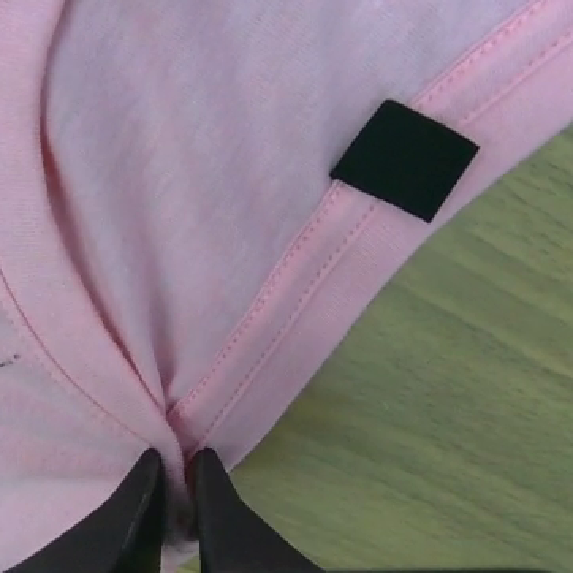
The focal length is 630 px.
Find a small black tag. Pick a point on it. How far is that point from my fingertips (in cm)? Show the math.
Where the fingertips would meet: at (180, 462), depth ≈ 14.9 cm
Small black tag: at (406, 157), depth ≈ 11.6 cm
Ahead = object depth − fingertip depth = 11.6 − 14.9 = -3.3 cm
Right of the fingertips ≈ 4.3 cm
Down from the fingertips ≈ -6.1 cm
Straight-line distance = √(ahead² + right² + down²) = √((-3.3)² + 4.3² + (-6.1)²) = 8.2 cm
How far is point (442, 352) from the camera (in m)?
0.138
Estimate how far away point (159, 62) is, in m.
0.111
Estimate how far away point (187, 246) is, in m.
0.126
